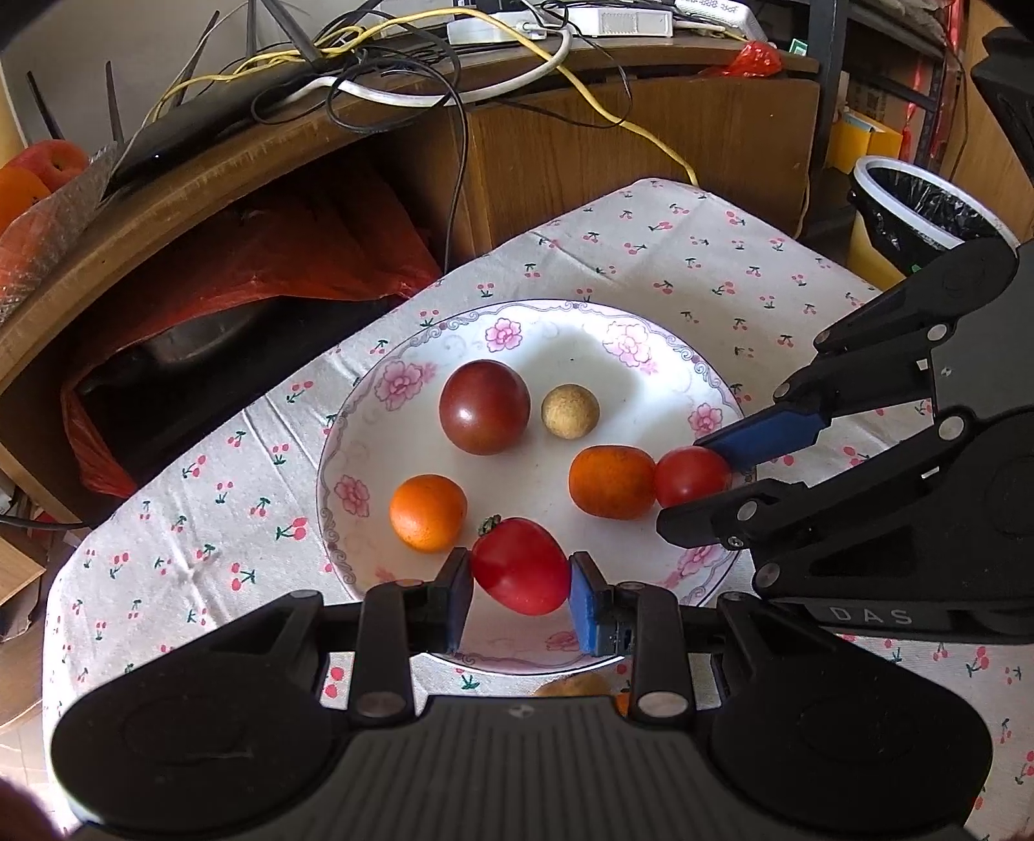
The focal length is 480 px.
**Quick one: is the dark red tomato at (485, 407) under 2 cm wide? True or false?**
False.

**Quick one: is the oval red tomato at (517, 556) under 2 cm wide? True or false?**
False.

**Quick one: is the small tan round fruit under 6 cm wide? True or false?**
True.

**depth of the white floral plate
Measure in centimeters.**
24.6

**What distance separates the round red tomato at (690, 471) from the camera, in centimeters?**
16.4

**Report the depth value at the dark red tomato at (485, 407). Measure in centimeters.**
20.1

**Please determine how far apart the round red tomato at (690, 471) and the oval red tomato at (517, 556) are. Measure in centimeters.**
6.8

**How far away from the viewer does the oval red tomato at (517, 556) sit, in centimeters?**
14.7

